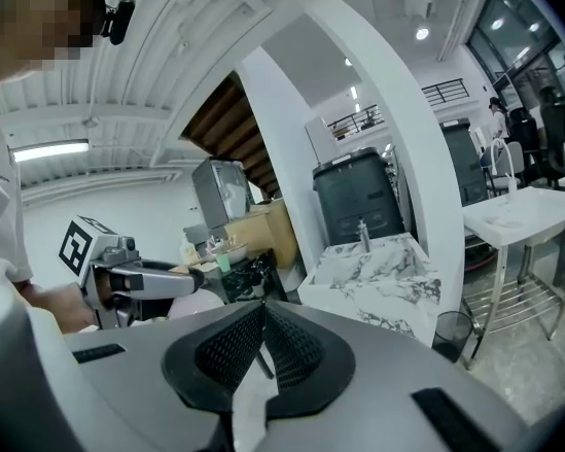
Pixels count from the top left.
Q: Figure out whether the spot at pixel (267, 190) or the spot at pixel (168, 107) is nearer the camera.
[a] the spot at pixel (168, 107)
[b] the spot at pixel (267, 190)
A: a
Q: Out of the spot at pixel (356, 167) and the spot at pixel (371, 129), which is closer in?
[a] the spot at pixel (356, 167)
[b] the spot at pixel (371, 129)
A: a
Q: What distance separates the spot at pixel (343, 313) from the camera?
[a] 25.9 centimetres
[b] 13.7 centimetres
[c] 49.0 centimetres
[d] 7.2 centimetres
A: c
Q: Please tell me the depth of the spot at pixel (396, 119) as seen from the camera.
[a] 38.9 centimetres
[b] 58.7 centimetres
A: b
